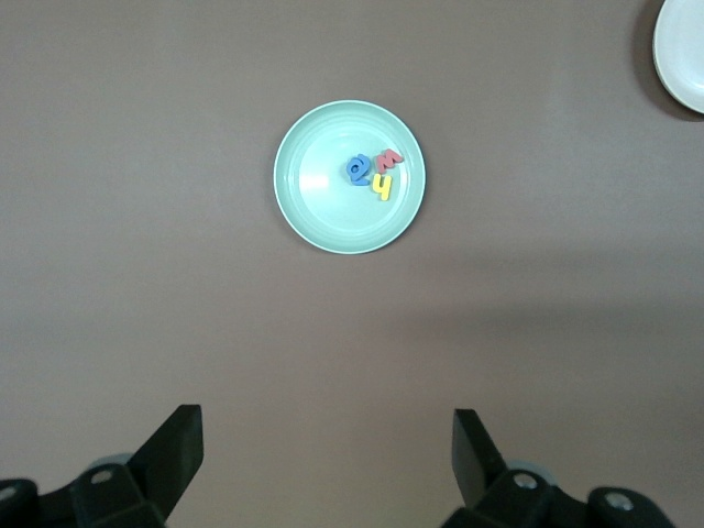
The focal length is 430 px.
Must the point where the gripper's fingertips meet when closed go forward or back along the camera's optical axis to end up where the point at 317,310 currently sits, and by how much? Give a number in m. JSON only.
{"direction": "forward", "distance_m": 0.444}

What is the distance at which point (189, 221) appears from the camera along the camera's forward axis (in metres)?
0.594

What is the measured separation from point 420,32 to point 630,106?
11.80 inches

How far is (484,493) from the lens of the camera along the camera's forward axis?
113mm

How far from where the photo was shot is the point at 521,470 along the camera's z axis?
10.8 cm

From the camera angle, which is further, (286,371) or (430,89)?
(286,371)

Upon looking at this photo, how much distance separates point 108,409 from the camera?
24.84 inches

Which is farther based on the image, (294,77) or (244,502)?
(244,502)

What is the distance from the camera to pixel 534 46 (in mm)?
560

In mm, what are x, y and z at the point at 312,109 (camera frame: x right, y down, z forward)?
(-56, -211, 564)

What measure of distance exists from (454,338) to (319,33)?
456mm

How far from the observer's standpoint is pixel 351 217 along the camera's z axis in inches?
22.99

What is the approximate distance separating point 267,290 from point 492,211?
1.091 feet

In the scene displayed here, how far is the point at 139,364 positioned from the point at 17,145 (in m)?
0.346

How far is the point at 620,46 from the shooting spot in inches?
22.03

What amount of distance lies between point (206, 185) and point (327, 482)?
47.2 centimetres

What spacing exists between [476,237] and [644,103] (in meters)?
0.283

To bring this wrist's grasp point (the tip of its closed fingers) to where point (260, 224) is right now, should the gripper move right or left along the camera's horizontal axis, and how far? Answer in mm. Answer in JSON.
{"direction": "left", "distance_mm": 122}

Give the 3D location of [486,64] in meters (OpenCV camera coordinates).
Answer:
(0.175, -0.272, 0.564)

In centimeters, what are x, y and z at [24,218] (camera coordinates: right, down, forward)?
(-46.6, -7.1, 59.5)

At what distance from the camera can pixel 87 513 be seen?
0.316 feet

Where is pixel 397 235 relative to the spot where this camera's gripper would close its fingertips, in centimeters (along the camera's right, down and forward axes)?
(6.6, -10.6, 40.3)

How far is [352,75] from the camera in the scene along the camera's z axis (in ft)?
1.861

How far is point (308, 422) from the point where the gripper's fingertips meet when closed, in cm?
49.9

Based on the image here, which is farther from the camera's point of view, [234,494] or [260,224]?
[234,494]
